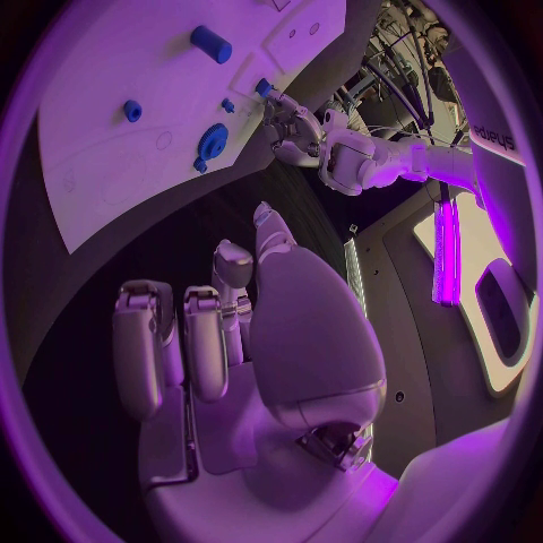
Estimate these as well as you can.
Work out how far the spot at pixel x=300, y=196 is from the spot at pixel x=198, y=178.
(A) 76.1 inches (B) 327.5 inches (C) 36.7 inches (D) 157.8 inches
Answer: (A) 76.1 inches
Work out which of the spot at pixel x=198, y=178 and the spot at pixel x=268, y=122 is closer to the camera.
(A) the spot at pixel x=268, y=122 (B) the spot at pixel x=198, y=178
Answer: (A) the spot at pixel x=268, y=122
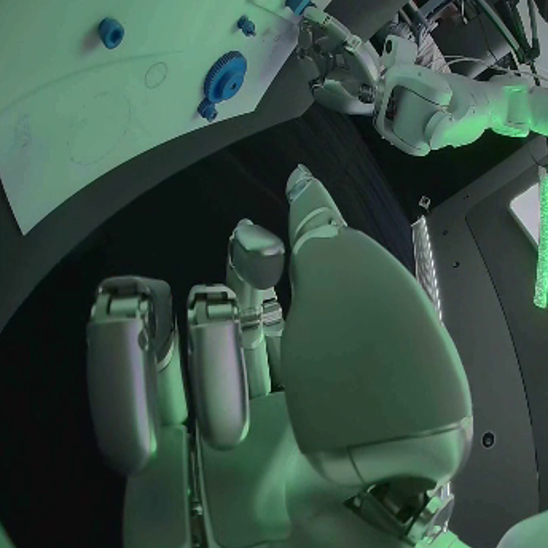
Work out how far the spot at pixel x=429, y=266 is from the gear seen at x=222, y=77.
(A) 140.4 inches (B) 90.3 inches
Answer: (B) 90.3 inches
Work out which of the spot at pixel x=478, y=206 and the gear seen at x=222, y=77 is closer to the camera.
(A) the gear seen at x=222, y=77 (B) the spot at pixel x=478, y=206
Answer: (A) the gear seen at x=222, y=77
